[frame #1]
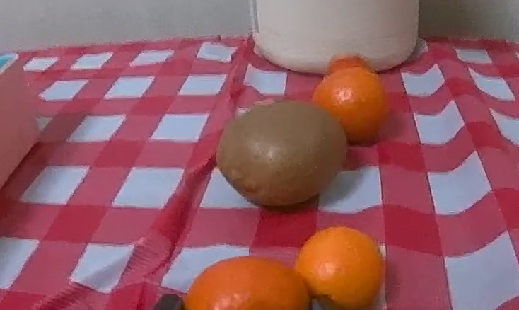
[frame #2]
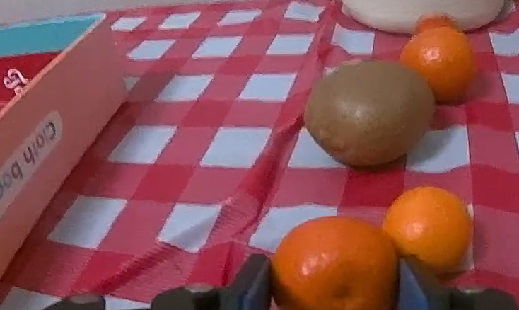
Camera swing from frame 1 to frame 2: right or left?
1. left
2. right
1
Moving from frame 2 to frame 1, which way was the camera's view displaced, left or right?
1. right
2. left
1
